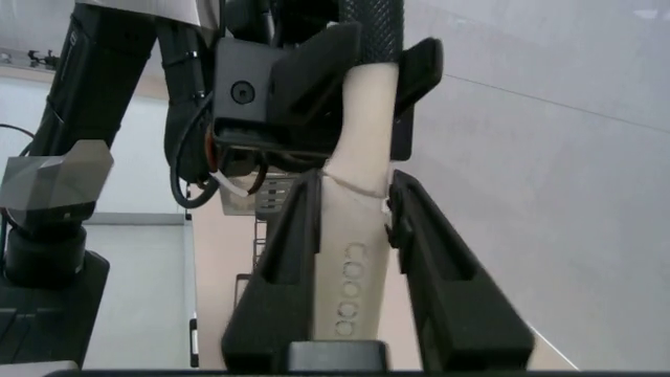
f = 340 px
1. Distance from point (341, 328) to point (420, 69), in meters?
0.105
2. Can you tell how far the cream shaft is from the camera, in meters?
0.123
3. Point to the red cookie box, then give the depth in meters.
Can't see any red cookie box
